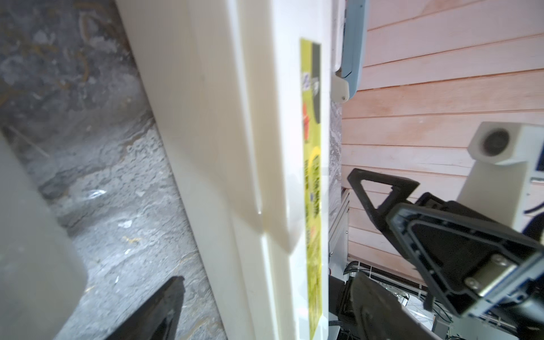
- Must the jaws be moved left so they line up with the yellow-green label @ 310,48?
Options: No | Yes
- No
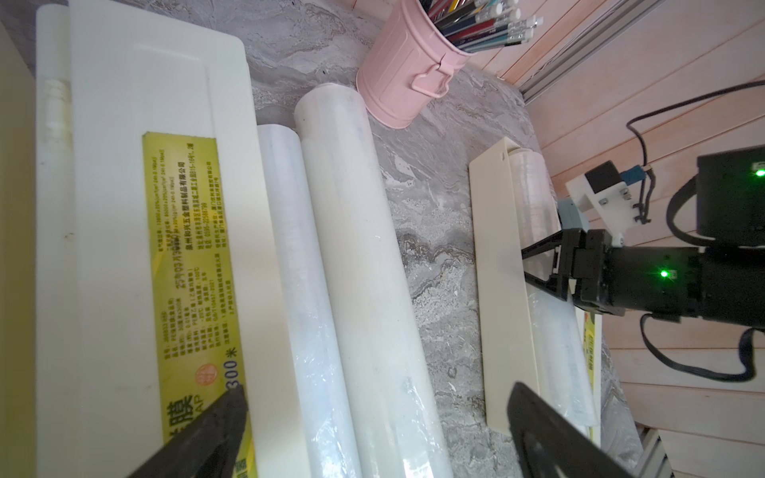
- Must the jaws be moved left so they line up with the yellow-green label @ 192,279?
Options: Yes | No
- Yes
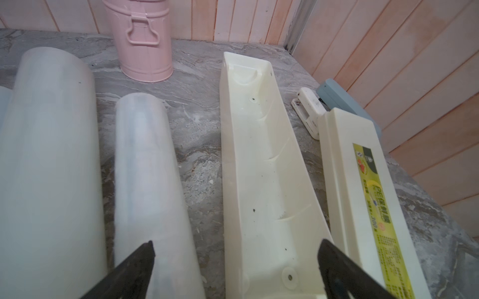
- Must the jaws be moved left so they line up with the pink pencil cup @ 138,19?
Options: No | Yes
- Yes
